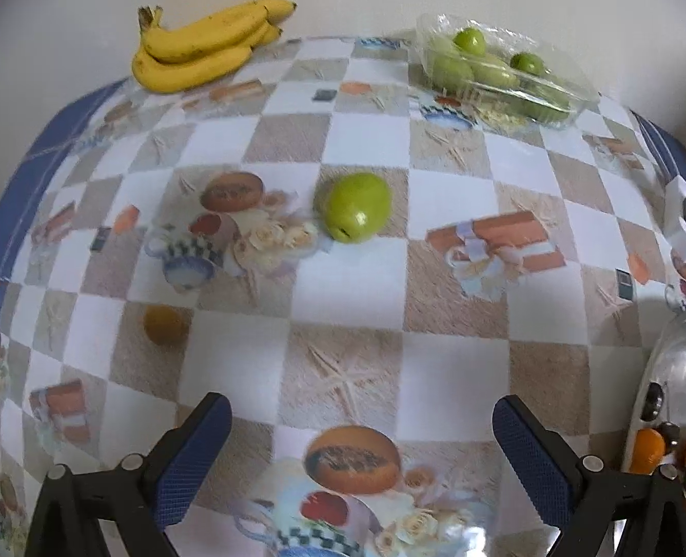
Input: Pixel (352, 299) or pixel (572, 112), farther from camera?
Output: pixel (572, 112)
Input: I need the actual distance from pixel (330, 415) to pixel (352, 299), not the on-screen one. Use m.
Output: ~0.068 m
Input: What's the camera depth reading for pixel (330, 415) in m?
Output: ~0.160 m
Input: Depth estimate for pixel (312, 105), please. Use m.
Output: ~0.261 m
